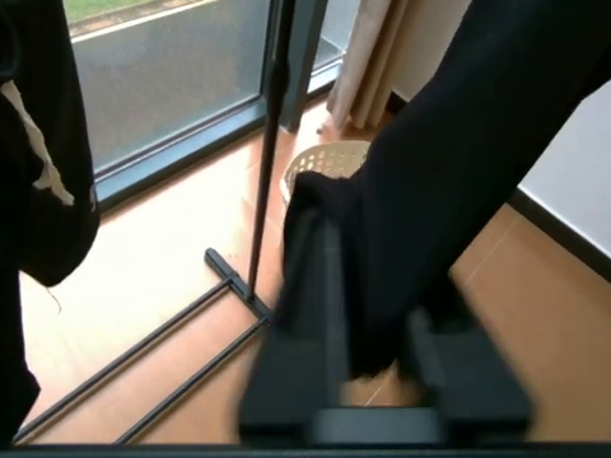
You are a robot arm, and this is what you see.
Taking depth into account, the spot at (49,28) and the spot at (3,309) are 0.3 meters apart.
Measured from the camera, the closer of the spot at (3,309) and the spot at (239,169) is the spot at (3,309).
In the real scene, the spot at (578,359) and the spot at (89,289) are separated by 1.6 meters, point to point.
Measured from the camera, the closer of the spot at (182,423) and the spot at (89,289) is the spot at (182,423).
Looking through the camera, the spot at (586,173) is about 1.4 meters away.
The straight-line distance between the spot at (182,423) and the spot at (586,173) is 1.5 meters.
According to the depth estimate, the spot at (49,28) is 0.4 meters from the camera.
